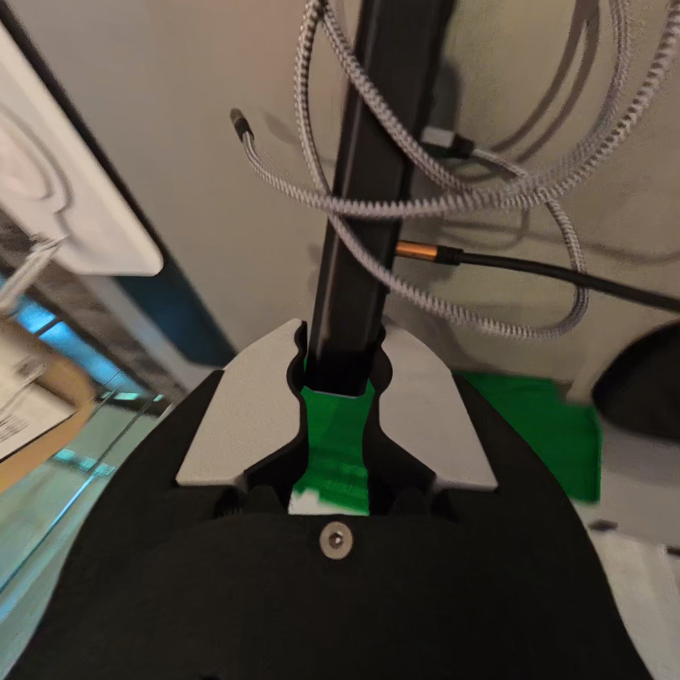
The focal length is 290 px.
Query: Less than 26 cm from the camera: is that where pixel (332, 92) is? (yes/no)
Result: yes
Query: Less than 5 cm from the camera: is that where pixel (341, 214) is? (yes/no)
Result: no
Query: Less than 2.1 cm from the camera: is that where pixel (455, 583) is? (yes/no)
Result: no
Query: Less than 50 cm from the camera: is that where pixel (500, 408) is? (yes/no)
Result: yes
